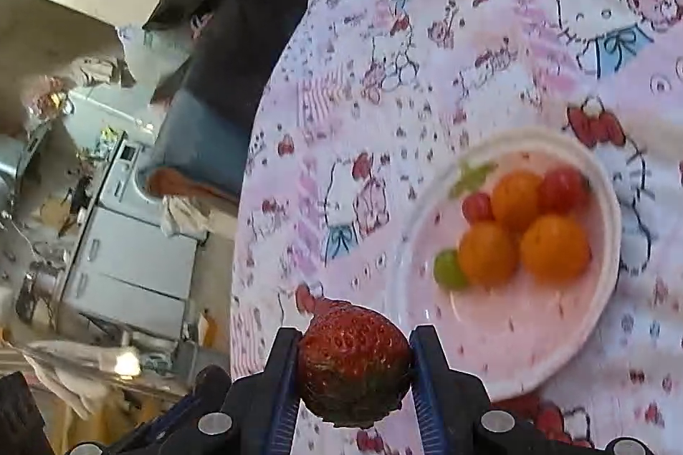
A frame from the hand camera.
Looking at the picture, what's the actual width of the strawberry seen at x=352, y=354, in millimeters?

About 27 millimeters, judging by the image.

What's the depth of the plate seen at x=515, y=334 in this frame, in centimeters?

About 27.7 centimeters.

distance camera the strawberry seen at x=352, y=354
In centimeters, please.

Roughly 10.2 centimeters.

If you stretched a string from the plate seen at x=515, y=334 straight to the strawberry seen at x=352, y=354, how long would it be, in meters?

Looks like 0.210 meters.

